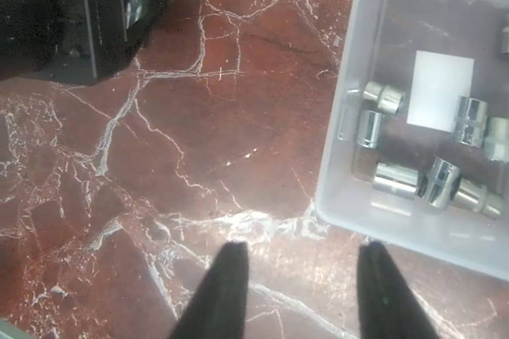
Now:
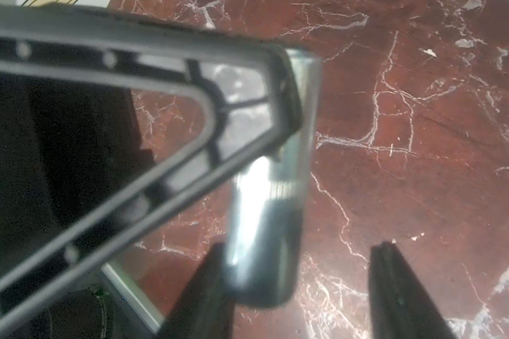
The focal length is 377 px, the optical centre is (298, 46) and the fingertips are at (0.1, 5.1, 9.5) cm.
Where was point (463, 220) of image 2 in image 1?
[290, 127]
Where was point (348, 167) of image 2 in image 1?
[178, 100]
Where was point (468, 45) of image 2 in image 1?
out of view
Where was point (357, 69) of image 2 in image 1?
out of view
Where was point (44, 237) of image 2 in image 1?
out of view
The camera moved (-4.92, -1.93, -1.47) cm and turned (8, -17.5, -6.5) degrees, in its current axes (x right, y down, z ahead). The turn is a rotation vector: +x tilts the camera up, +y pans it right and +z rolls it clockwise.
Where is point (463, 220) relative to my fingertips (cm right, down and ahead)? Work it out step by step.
In image 1: (290, 127)
Lens distortion: small
Without the rotation = (290, 127) rotated by (-8, 17.5, 6.5) degrees = (397, 194)
Shift in x = 397 − 463 = -66 px
Pixels from centre = 397 − 298 = 99 px
Depth = (focal length × move right − pixels from centre × move ahead) ÷ shift = (377 × (-4.92) − 99 × (-1.47)) ÷ (-66) = (-1854.84 − (-145.53)) ÷ (-66) = -1709.31 ÷ (-66) = 25.9 cm
Right of the camera ≈ 11.3 cm
Down from the camera ≈ 11.2 cm
From the fingertips = (right, down, depth) − fingertips = (11.3, 11.2, 25.9) − (0.1, 5.1, 9.5) = (11.2, 6.1, 16.4) cm
Between the fingers? no
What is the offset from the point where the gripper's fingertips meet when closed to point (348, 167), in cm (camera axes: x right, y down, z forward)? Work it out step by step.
In image 1: (178, 100)
Lens distortion: small
Without the rotation = (178, 100) rotated by (-8, 17.5, 6.5) degrees = (287, 144)
Shift in x = 287 − 348 = -61 px
Pixels from centre = 287 − 298 = -11 px
Depth = (focal length × move right − pixels from centre × move ahead) ÷ shift = (377 × (-4.92) − (-11) × (-1.47)) ÷ (-61) = (-1854.84 − 16.17) ÷ (-61) = -1871.01 ÷ (-61) = 30.7 cm
Right of the camera ≈ 4.0 cm
Down from the camera ≈ 9.2 cm
From the fingertips = (right, down, depth) − fingertips = (4.0, 9.2, 30.7) − (0.1, 5.1, 9.5) = (3.9, 4.1, 21.2) cm
Between the fingers? no
